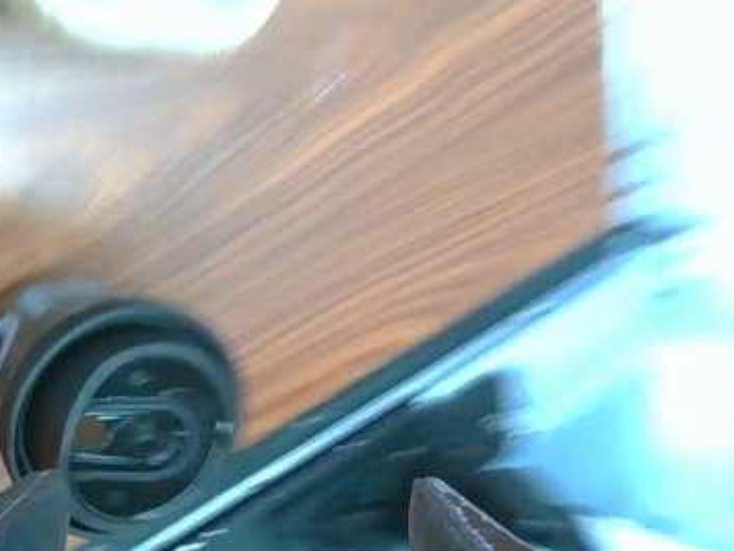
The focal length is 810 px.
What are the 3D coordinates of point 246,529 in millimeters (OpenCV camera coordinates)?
(-69, 145, 446)

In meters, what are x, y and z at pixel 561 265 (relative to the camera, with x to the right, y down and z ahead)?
(0.133, -0.006, 0.576)

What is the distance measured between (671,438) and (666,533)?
0.361ft

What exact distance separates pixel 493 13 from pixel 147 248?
0.781 ft

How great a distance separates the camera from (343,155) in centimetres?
42.6

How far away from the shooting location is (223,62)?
369 millimetres

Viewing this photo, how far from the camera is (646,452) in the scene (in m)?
0.716

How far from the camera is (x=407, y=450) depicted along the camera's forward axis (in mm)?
513

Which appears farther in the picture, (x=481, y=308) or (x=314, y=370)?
(x=481, y=308)

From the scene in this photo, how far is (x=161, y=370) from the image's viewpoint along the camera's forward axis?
264 millimetres

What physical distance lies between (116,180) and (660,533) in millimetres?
643

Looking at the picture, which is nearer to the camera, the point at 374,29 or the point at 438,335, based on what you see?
the point at 374,29

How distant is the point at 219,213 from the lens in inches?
15.22

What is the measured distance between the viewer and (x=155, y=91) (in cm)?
35.0

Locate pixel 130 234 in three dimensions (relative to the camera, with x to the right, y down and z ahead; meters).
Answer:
(-0.107, -0.019, 0.359)

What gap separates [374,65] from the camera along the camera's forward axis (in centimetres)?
42.5

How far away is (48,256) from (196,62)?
4.24 inches

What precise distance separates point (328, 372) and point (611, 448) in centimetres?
32.5

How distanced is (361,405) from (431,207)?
0.124 metres

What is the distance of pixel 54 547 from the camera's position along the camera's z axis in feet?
0.422

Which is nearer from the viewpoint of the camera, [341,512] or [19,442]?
[19,442]

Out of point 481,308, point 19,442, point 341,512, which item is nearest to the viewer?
point 19,442

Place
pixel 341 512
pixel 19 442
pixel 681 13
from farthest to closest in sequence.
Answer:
pixel 681 13, pixel 341 512, pixel 19 442
